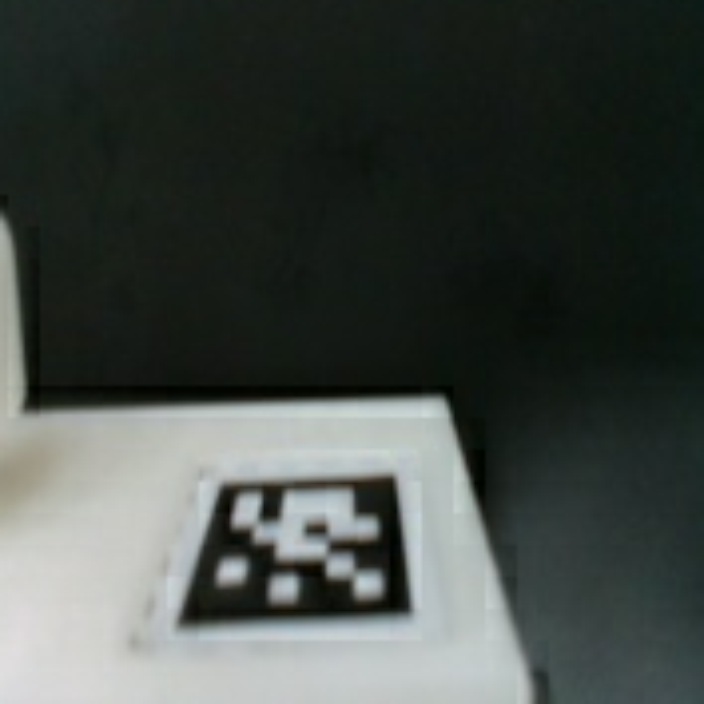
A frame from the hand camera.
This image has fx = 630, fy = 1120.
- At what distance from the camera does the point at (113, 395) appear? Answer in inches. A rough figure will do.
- It's about 4 in away.
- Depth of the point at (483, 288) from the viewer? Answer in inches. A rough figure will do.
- I'd estimate 4 in.
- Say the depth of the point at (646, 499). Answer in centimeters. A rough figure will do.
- The point at (646, 499) sits about 10 cm away.
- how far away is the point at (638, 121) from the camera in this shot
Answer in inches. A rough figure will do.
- Depth: 3 in.
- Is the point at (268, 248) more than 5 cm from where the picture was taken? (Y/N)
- Y
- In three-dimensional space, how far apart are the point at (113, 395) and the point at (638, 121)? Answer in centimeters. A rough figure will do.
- Close to 8 cm.
